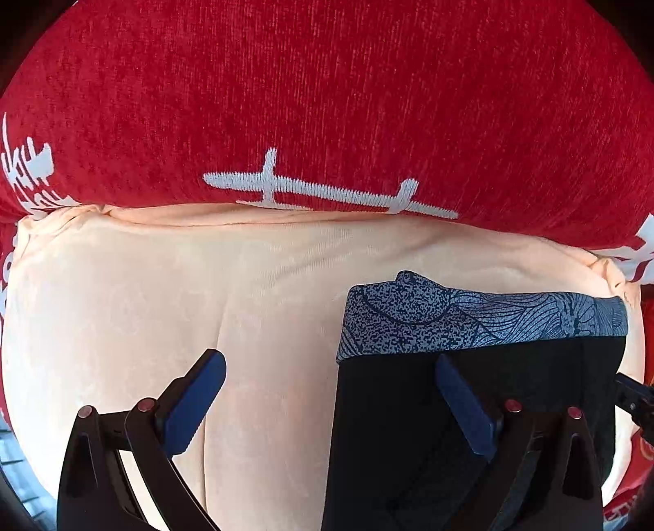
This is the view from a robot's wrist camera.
what depth is the point at column 169, row 241 at
(A) 33 cm (B) 17 cm
Answer: (B)
Is the camera more than 30 cm away from the point at column 361, row 210?
(A) No (B) Yes
Answer: (A)
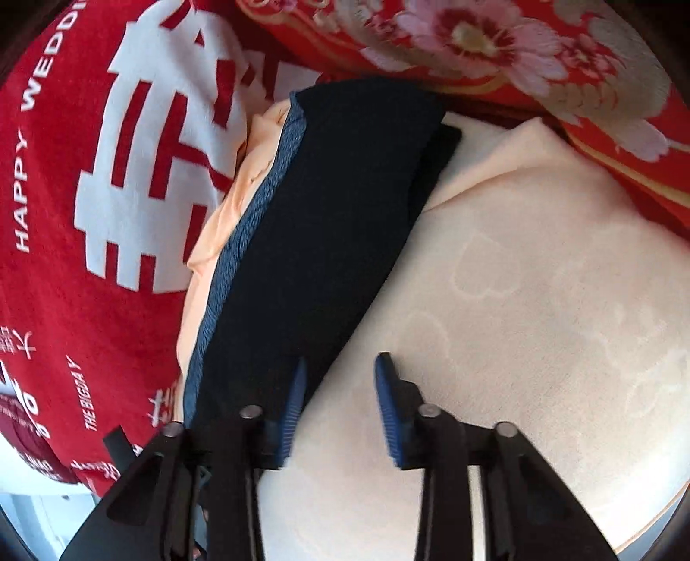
what depth is the point at column 301, row 82 at
(A) 18 cm (B) 8 cm (C) 40 cm (D) 4 cm
Answer: (A)
Is the camera more than 50 cm away from the point at column 209, row 277?
(A) Yes (B) No
Answer: (B)
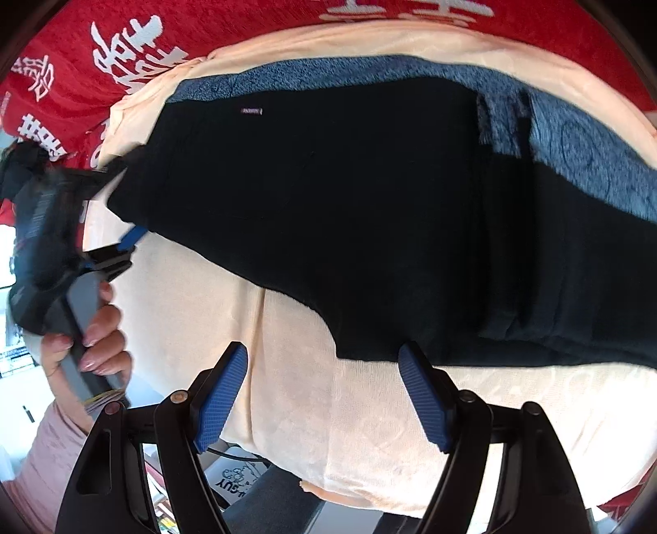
what depth is the point at column 440, row 267 at
(A) 12 cm (B) 23 cm
Answer: (A)
Is the camera more than 7.4 cm away from the point at column 230, row 186?
(A) Yes (B) No
Answer: (A)
